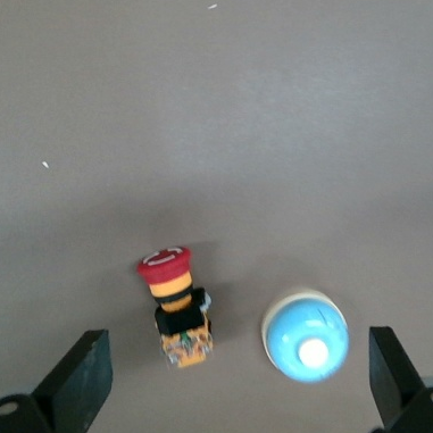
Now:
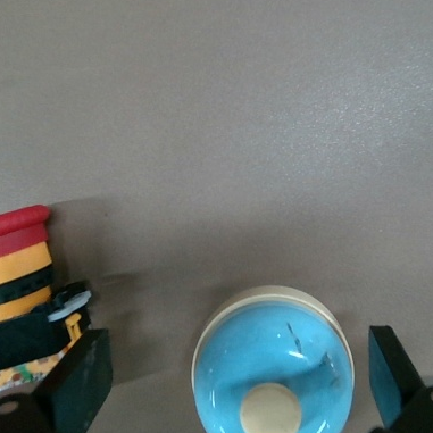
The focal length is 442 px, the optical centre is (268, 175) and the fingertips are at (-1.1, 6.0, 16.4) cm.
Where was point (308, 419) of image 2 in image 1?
[330, 355]
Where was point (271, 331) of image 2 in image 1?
[311, 314]
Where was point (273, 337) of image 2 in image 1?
[313, 317]
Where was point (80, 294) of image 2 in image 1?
[204, 295]
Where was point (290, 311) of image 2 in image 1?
[319, 304]
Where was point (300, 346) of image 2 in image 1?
[326, 321]
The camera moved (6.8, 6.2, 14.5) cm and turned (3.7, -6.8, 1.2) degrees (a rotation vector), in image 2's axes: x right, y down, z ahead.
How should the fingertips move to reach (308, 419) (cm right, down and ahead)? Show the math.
In image 1: (330, 355)
Lens distortion: small
Without the rotation = (330, 355) rotated by (-3.7, 6.8, -1.2) degrees = (392, 392)
Shift in x = 392 - 308 = 84 px
Pixels from centre = 392 - 268 = 124 px
Depth = (focal length * move right - pixels from centre * move ahead) / shift = (442 * 6.8 - 124 * 14.5) / 84 = (3005.6 - 1798) / 84 = 1207.6 / 84 = 14.4 cm
Right of the camera ≈ 1.3 cm
Down from the camera ≈ 8.1 cm
Offset = (right, down, depth) - fingertips = (1.3, 8.1, 14.4) - (-1.1, 6.0, 16.4) = (2.4, 2.1, -2.0) cm
If I closed now, would that point be between the fingertips? no
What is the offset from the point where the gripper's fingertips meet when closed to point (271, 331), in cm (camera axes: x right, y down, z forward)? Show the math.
In image 1: (311, 314)
Lens distortion: small
Without the rotation = (311, 314) rotated by (-3.7, 6.8, -1.2) degrees = (370, 348)
Shift in x = 370 - 271 = 99 px
Pixels from centre = 370 - 268 = 102 px
Depth = (focal length * move right - pixels from centre * move ahead) / shift = (442 * 6.8 - 102 * 14.5) / 99 = (3005.6 - 1479) / 99 = 1526.6 / 99 = 15.4 cm
Right of the camera = (x - centre x) * depth / focal length = (271 - 268) * 15.4 / 442 = 0.1 cm
Down from the camera = (y - centre y) * depth / focal length = (331 - 175) * 15.4 / 442 = 5.4 cm
Offset = (right, down, depth) - fingertips = (0.1, 5.4, 15.4) - (-1.1, 6.0, 16.4) = (1.2, -0.6, -1.0) cm
If I closed now, would that point be between the fingertips? yes
